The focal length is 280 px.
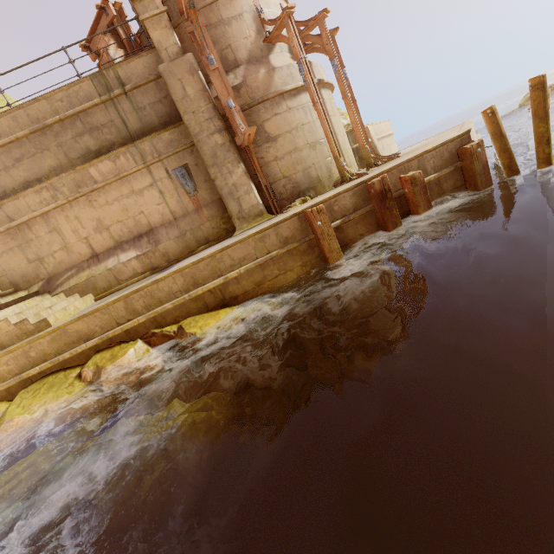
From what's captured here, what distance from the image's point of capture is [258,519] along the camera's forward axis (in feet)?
9.69

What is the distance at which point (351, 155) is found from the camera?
34.5ft

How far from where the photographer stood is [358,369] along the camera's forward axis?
4465 mm

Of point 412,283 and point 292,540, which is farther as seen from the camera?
point 412,283

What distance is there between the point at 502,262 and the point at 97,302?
1021cm

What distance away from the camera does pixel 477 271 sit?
5.56m

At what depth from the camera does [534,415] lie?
2.77 meters

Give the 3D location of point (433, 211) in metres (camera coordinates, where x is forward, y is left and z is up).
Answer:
(6.99, -3.94, 1.65)

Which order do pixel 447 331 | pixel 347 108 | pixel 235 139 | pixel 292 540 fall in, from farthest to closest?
pixel 347 108
pixel 235 139
pixel 447 331
pixel 292 540

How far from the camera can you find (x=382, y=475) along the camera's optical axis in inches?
113

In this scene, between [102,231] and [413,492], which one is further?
[102,231]

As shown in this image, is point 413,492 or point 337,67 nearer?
point 413,492

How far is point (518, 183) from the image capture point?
23.9ft

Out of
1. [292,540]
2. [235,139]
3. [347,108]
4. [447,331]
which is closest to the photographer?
[292,540]

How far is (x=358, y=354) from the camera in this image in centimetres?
480

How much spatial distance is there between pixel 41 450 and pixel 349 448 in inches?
264

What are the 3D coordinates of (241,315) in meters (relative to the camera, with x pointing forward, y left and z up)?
(6.80, 0.86, -0.95)

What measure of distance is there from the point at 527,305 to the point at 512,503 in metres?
3.00

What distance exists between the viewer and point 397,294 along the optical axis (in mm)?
6074

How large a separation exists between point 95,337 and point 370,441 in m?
6.52

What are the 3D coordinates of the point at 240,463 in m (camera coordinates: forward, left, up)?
(3.40, 0.45, -2.29)

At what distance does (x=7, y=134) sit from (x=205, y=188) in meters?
5.77

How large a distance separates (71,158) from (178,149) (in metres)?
3.26
